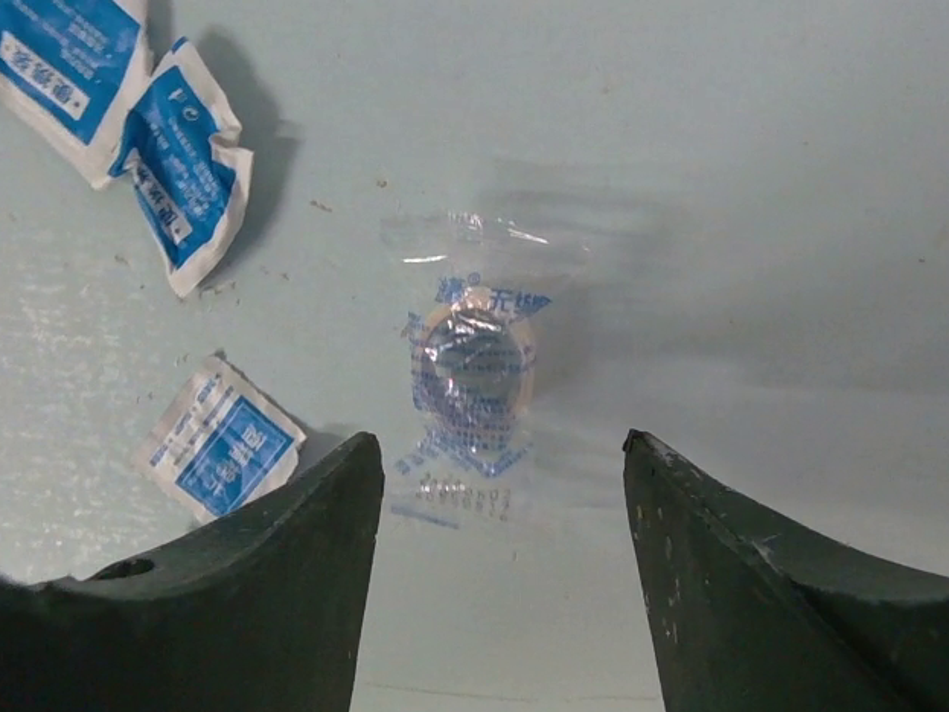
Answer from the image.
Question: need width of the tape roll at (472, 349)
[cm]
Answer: 3.2 cm

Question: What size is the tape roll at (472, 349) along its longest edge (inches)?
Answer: 1.8 in

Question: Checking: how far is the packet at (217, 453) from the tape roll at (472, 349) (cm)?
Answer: 8.6 cm

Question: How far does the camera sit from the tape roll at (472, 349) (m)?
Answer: 0.172 m

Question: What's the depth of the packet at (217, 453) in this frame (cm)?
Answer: 19.4 cm

